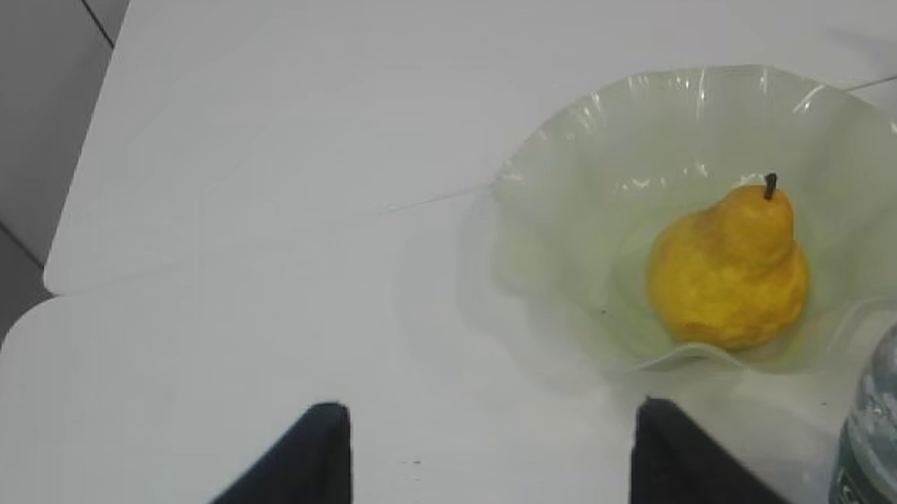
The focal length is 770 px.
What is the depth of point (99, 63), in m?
1.037
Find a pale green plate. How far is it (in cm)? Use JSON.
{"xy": [651, 148], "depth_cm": 46.9}
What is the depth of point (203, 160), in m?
0.596
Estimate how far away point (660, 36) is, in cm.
58.3
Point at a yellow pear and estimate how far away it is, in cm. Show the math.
Location: (728, 284)
Endpoints: (659, 314), (795, 242)
Size in the image = √((795 − 659)² + (314 − 242)²) = 154 px
Physical size ≈ 6.8 cm
Distance from the camera = focal length × physical size / size in the image = 770 × 6.8 / 154 = 34.0 cm
